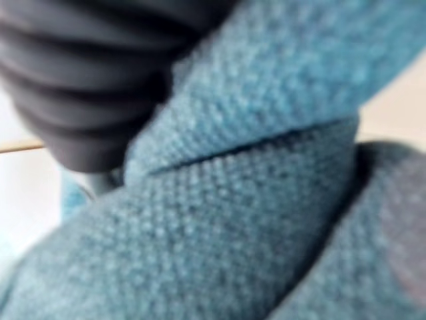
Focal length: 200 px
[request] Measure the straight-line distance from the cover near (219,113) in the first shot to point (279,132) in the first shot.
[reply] 16 mm
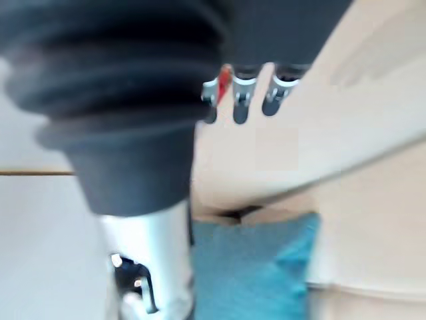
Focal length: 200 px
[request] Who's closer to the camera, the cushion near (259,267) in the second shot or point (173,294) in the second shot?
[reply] Point (173,294) in the second shot
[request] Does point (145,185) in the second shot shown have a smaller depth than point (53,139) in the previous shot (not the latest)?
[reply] Yes
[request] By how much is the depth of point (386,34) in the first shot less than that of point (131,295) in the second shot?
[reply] 34 mm
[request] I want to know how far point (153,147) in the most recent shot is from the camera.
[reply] 60 mm
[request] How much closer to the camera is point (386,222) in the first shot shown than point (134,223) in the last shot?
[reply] 24 mm
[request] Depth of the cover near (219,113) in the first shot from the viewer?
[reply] 46 mm
